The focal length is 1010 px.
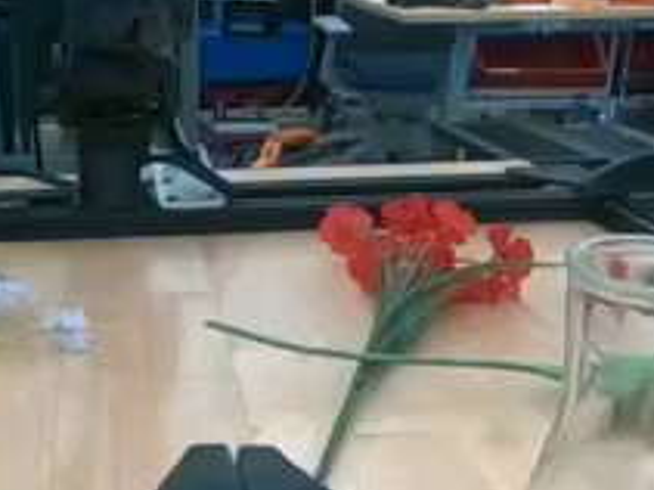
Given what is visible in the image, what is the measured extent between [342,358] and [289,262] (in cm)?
16.2

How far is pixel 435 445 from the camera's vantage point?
1.540 ft

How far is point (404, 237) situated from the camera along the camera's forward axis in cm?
66.0

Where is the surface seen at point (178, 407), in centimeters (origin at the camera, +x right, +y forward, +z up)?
(-7.4, 48.9, -8.1)

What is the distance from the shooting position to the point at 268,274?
67.3 cm

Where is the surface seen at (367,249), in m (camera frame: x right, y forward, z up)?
(0.022, 0.667, -0.004)

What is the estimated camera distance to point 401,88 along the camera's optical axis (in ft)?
11.531

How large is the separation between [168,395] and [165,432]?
0.037 m

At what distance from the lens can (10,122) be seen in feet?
8.331

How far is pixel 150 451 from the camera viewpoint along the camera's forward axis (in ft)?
1.470

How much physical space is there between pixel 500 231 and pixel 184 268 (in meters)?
0.207

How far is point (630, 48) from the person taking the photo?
405.5 cm

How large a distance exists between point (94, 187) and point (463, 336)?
0.299m

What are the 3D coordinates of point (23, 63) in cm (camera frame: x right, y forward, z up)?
(-78.4, 252.1, 46.9)

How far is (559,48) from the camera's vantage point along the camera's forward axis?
398.7 centimetres

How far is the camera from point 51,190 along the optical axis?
76.9 cm
